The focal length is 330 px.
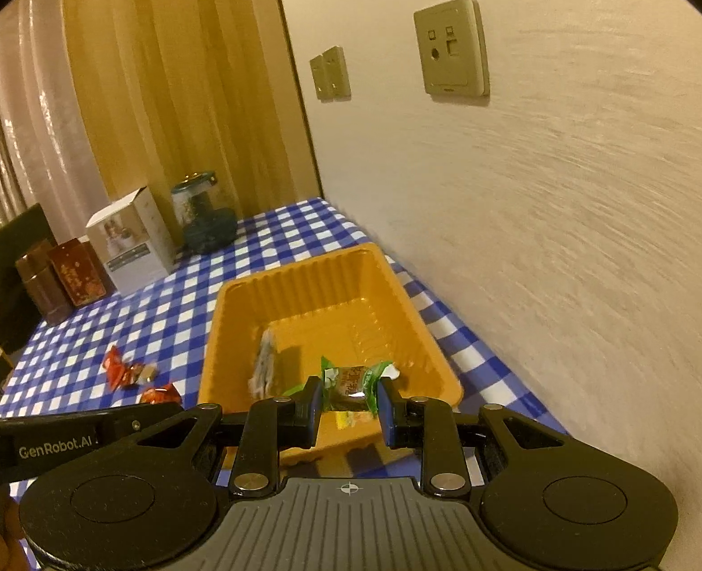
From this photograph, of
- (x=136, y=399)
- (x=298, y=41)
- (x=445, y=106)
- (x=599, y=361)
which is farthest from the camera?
(x=298, y=41)

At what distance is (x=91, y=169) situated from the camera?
3.902 ft

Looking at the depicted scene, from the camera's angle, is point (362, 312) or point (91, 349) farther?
point (91, 349)

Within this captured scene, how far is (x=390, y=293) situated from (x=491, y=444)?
282 millimetres

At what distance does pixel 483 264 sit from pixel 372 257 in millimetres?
145

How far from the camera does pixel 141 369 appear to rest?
400mm

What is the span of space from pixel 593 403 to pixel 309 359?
29.3 centimetres

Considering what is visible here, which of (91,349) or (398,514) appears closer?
(398,514)

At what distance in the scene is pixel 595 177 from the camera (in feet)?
0.503

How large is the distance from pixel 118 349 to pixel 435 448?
22.57 inches

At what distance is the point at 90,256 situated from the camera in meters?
0.578

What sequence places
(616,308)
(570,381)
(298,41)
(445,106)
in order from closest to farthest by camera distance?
(616,308)
(570,381)
(445,106)
(298,41)

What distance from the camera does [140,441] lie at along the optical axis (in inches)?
2.46

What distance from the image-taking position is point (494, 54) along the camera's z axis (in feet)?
0.602

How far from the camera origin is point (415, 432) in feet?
0.293

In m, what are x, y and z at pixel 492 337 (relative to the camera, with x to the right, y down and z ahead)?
(0.147, 0.052, 0.324)

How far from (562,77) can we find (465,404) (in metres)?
0.275

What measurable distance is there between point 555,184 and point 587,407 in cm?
17.3

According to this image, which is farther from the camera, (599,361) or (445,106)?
(445,106)

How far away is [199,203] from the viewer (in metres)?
0.624

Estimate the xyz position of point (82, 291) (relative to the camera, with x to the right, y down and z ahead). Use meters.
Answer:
(-0.624, 0.004, 0.598)

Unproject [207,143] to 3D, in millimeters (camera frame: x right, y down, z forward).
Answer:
(-324, -326, 665)

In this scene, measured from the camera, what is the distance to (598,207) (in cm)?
15.9
